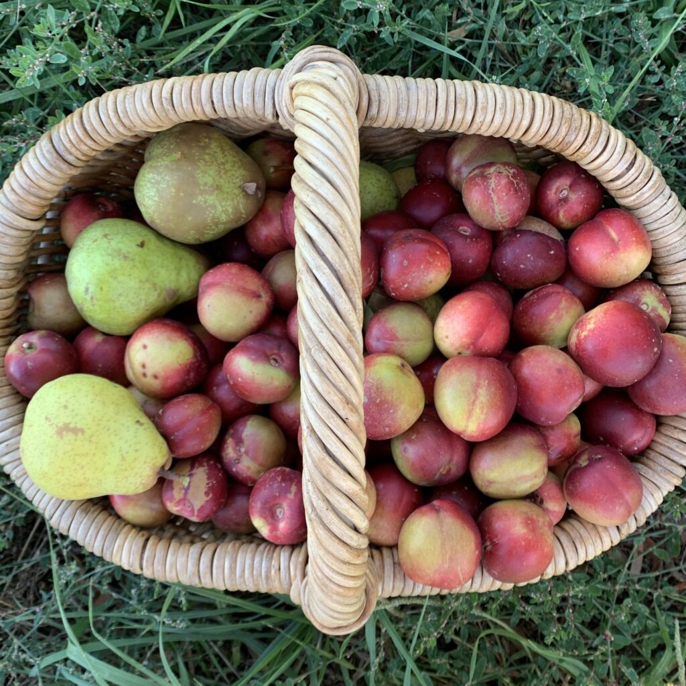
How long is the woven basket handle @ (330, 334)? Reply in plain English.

Around 30.7cm, longest side.

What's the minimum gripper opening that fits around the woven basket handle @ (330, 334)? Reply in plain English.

Just about 3.0cm.

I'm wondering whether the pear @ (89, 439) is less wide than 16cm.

yes

